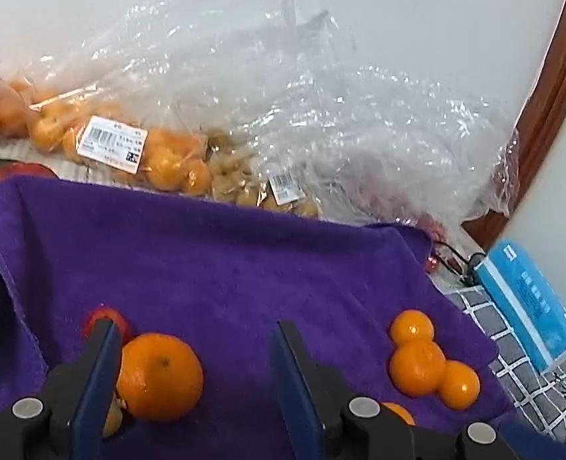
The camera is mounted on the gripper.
Say the depth of the spot at <423, 455>. (in centimetres) Just the number. -> 7.2
Judging from the image, how far is the spot at <124, 365> from the spot at <423, 455> (centimetres)? Just the number. -> 13.0
Order the spot at <100, 68> and the spot at <22, 239> by distance to the camera: which is closest? -> spot at <22, 239>
